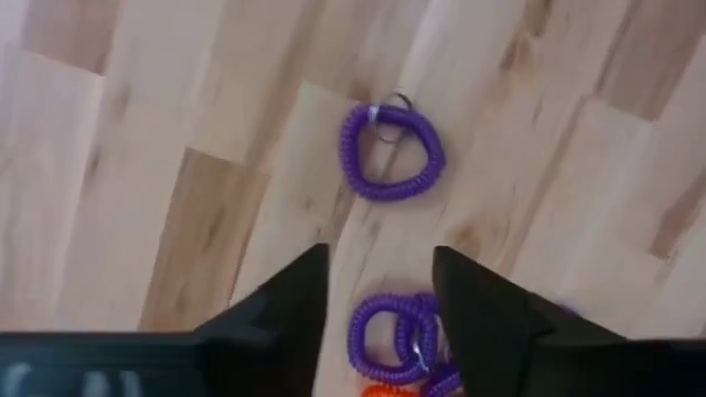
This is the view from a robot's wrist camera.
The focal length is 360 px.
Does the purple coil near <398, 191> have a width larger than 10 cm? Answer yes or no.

No.

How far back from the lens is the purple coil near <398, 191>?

Approximately 17.8 cm.

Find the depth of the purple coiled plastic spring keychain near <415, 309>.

Approximately 18.4 cm.

